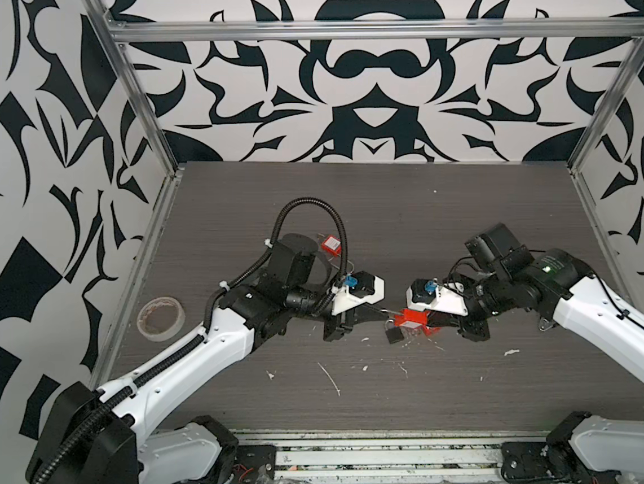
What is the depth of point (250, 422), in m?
0.821
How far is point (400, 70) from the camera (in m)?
1.053
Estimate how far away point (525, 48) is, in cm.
102.0
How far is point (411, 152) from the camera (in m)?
1.255
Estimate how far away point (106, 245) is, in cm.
98.0
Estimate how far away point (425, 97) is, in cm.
113.1
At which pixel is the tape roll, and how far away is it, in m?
(180, 315), 0.927 m
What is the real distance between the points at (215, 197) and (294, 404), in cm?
66.6
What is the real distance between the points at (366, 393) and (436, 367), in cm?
15.2
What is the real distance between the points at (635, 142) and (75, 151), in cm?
126.6
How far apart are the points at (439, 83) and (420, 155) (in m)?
0.245
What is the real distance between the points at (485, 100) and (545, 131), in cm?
21.1
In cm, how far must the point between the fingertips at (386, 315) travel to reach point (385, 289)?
10.8
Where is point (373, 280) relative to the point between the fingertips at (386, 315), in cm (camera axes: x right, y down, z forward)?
-2.5, -7.5, -9.6
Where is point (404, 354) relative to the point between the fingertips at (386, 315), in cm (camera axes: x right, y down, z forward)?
5.0, 12.3, 16.3
